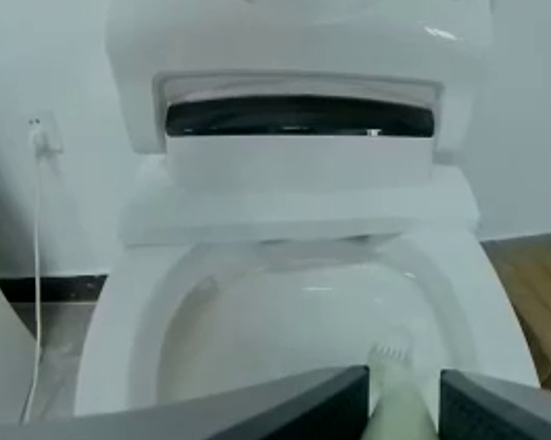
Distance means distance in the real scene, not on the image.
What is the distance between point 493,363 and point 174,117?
1.241 ft

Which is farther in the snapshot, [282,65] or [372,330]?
[372,330]

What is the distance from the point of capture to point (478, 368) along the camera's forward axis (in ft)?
0.637

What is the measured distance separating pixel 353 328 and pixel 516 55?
0.571 meters

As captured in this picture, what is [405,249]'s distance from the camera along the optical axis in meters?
0.332

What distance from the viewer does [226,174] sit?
0.340 m

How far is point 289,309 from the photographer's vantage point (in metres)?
0.416

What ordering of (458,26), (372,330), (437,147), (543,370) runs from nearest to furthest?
(458,26) → (437,147) → (372,330) → (543,370)

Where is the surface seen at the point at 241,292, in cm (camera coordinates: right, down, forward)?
(-4.5, 9.1, 41.1)

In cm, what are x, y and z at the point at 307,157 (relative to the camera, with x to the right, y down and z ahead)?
(3.1, -6.4, 32.4)

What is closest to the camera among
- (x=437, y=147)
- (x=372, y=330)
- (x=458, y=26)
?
(x=458, y=26)

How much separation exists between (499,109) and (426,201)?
1.233 ft

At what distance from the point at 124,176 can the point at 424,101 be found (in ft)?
1.791

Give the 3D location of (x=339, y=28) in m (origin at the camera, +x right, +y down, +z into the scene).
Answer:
(0.048, -0.181, 0.267)

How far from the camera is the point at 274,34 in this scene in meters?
0.277

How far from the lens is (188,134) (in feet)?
1.085

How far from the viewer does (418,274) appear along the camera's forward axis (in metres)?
0.323

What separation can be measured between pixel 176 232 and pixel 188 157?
0.251 ft

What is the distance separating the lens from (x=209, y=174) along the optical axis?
0.344 meters

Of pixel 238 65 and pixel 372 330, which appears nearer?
pixel 238 65

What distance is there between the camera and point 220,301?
0.399 metres

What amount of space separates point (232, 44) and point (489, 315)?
1.129 feet

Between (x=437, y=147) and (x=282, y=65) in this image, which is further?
(x=437, y=147)
